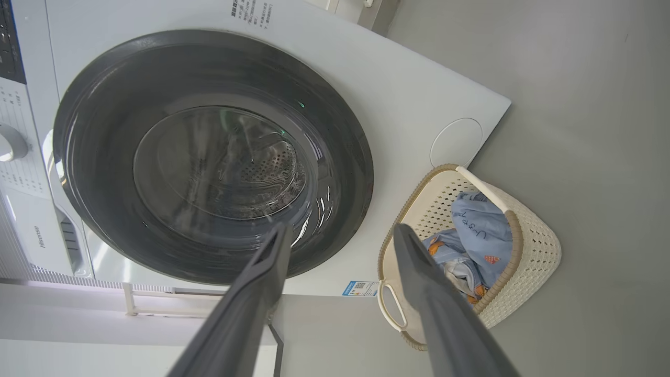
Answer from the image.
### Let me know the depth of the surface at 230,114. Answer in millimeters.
Approx. 387 millimeters

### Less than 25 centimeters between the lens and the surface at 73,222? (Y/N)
N

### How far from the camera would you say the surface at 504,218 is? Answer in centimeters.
Approx. 37.1 centimeters

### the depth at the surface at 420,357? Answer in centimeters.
Approx. 56.5 centimeters

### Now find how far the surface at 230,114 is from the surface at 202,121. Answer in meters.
Approx. 0.042 meters

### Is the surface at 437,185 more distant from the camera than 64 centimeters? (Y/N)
N

